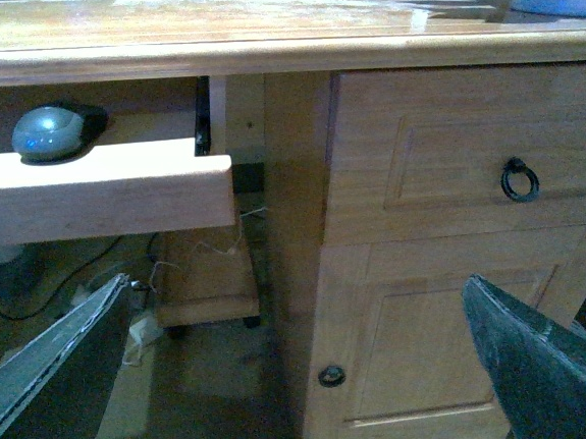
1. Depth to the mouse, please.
0.300 m
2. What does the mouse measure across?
0.069 m
